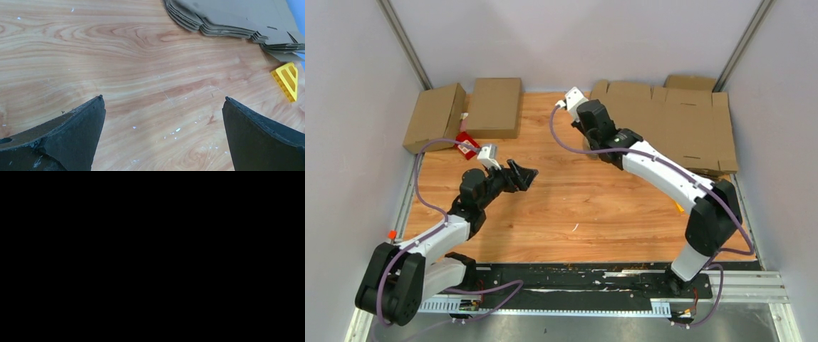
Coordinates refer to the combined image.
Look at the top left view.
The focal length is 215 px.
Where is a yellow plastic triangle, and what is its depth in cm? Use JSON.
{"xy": [286, 80], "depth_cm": 55.0}
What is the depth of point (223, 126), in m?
0.37
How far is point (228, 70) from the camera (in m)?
0.44
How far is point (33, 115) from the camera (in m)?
0.21
